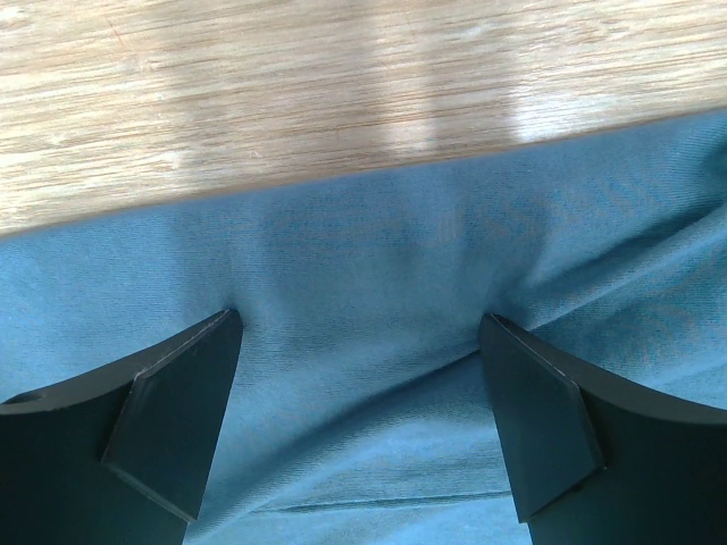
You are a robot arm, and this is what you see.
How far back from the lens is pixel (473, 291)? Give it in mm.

148

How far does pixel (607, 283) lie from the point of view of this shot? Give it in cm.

14.0

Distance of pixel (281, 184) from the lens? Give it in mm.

142

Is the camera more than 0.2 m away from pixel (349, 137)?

nope

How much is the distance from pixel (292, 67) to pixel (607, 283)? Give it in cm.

11.7

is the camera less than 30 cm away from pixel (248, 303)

yep

